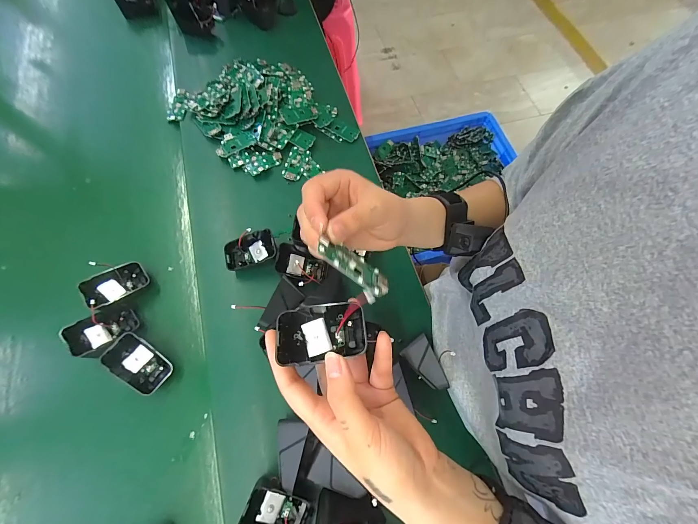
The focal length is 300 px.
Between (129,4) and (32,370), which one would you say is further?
(129,4)

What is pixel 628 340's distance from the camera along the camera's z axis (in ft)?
0.543

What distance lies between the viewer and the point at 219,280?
41.7 cm

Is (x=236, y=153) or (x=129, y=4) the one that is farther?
(x=129, y=4)

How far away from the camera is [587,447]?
6.86 inches

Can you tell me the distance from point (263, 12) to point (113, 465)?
80.4 centimetres

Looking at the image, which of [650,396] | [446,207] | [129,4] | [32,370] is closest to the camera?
[650,396]

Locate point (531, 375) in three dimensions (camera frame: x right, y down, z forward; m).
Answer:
(0.133, 0.083, 0.217)

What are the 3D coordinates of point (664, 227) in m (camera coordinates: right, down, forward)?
(0.165, -0.018, 0.156)

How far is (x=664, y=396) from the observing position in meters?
0.146

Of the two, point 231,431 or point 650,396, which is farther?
point 231,431

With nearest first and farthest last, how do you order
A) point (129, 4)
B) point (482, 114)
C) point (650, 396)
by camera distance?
point (650, 396)
point (129, 4)
point (482, 114)

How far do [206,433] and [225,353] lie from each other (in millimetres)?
90

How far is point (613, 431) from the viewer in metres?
0.165

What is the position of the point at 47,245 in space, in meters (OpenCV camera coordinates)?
(-0.430, -0.023, 0.425)

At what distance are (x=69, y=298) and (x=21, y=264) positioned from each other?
0.317 ft

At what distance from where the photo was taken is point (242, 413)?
14.01 inches

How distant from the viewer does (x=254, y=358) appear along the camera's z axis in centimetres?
37.8

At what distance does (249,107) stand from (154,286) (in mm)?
316

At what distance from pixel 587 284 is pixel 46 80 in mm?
824

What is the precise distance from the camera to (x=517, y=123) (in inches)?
62.09

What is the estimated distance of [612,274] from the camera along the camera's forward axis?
6.87 inches

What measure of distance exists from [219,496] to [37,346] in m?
0.293
